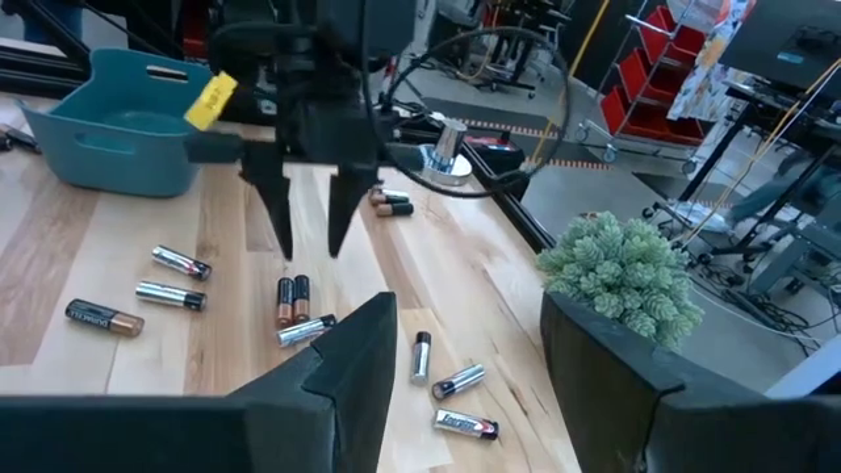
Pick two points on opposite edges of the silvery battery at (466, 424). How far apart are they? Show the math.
Real size ≈ 4.9 cm
Edges: (435, 417), (498, 432)
Size in the image = √((498 - 435)² + (432 - 417)²) = 65 px
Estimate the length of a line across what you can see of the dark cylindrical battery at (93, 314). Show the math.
Real size ≈ 5.1 cm
Edges: (68, 306), (140, 329)
Size in the image = √((140 - 68)² + (329 - 306)²) = 76 px
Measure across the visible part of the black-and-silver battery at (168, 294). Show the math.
Real size ≈ 5.4 cm
Edges: (137, 288), (205, 302)
Size in the image = √((205 - 137)² + (302 - 288)²) = 69 px
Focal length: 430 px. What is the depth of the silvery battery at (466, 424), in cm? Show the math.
Distance = focal length × real size / size in the image = 430 × 4.9 / 65 = 32.4 cm
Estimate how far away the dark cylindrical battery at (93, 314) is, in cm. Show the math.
Distance = focal length × real size / size in the image = 430 × 5.1 / 76 = 28.9 cm
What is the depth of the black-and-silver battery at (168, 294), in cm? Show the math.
Distance = focal length × real size / size in the image = 430 × 5.4 / 69 = 33.7 cm
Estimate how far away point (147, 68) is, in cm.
51.7
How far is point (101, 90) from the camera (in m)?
0.492
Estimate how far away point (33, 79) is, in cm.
50.9
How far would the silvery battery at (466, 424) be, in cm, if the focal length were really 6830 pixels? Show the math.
Distance = focal length × real size / size in the image = 6830 × 4.9 / 65 = 514.9 cm
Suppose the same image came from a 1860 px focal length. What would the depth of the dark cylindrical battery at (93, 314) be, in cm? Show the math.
Distance = focal length × real size / size in the image = 1860 × 5.1 / 76 = 124.8 cm
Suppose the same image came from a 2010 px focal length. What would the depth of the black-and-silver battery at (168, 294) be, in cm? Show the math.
Distance = focal length × real size / size in the image = 2010 × 5.4 / 69 = 157.3 cm
